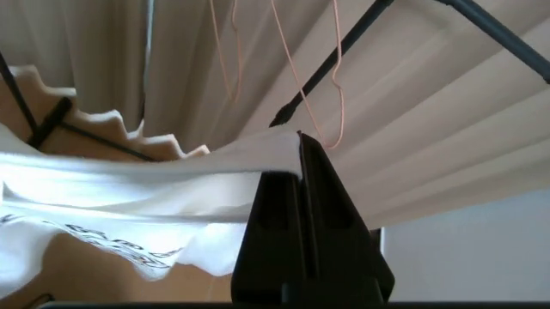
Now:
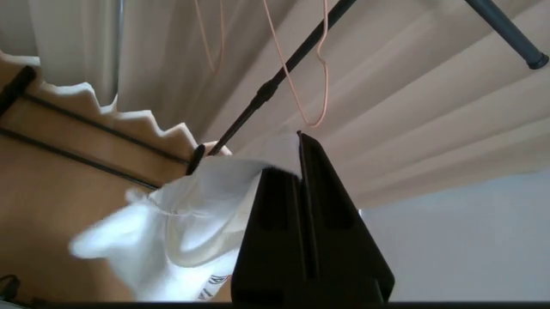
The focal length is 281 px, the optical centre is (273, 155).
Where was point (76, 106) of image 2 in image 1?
[106, 132]
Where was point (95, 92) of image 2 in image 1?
[123, 119]
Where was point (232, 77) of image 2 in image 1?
[250, 102]
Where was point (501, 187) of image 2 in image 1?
[530, 204]
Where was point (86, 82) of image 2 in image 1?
[115, 110]
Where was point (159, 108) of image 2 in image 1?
[181, 132]
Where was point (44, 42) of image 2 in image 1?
[80, 76]
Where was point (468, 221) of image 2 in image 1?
[497, 240]
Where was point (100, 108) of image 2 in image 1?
[127, 134]
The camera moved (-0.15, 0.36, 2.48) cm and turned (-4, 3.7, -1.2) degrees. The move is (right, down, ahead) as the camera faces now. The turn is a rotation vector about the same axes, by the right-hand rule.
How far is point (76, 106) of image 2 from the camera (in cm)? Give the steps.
Same point in image 1: (106, 132)
Lens distortion: small
Without the rotation = (106, 132) rotated by (4, -3.7, 1.2) degrees = (80, 107)
Parallax in x = 80 − 76 = 4 px, too small to triangulate
Estimated depth ≈ 118.6 cm
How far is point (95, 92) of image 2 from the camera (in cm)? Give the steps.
Same point in image 1: (123, 119)
Lens distortion: small
Without the rotation = (123, 119) rotated by (4, -3.7, 1.2) degrees = (98, 94)
Parallax in x = 98 − 95 = 3 px, too small to triangulate
Estimated depth ≈ 116.7 cm
